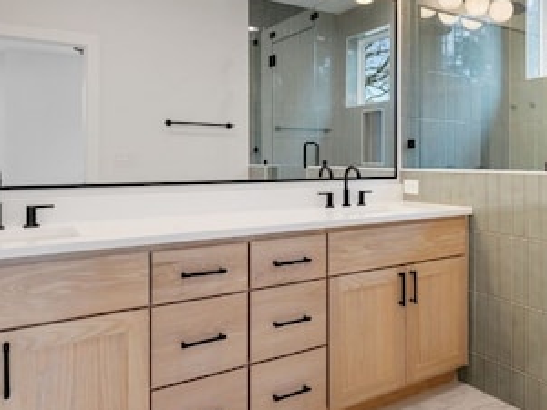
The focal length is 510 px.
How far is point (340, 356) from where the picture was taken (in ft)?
6.88

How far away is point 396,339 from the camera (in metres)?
2.23

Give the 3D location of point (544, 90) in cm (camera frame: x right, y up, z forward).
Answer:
(150, 64, 258)

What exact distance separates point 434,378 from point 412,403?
18 cm

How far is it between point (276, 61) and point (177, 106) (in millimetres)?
537

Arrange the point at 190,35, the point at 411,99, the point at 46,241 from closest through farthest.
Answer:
1. the point at 46,241
2. the point at 190,35
3. the point at 411,99

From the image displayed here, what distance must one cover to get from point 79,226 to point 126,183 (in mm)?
252

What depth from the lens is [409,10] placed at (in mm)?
2843

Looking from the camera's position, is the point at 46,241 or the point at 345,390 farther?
the point at 345,390

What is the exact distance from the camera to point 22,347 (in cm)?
162

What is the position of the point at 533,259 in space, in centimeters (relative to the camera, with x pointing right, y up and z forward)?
(115, -25, 210)

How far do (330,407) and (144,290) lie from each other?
896mm

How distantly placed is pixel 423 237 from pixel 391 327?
0.42m

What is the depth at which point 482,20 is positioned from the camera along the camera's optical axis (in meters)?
2.85

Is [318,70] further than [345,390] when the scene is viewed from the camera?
Yes

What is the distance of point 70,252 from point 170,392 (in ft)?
1.84

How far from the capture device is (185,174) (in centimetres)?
233

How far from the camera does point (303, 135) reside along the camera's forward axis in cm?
259

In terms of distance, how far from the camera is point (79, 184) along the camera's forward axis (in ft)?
7.03

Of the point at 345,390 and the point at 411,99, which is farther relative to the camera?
the point at 411,99

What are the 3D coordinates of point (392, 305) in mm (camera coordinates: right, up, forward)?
(531, -436, 2207)

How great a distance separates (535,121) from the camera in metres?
2.54

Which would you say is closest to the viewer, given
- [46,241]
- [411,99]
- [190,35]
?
[46,241]
